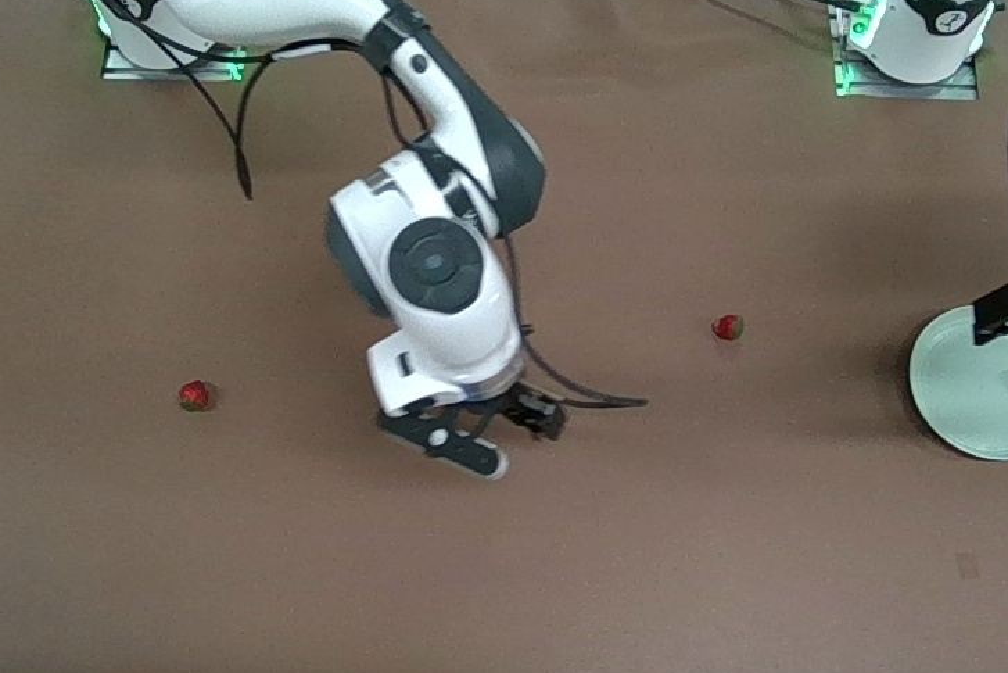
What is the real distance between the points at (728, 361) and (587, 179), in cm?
30.8
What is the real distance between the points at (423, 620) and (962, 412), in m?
0.692
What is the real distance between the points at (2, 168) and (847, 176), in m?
1.128
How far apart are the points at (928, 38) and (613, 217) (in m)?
0.472
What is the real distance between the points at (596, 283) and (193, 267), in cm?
51.8
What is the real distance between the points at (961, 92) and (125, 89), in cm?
115.3
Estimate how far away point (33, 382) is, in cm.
111.2
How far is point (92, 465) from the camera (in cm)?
108.0
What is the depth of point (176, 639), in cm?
101.2
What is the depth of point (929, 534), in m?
1.050
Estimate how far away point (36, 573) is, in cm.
103.9
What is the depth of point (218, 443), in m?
1.088
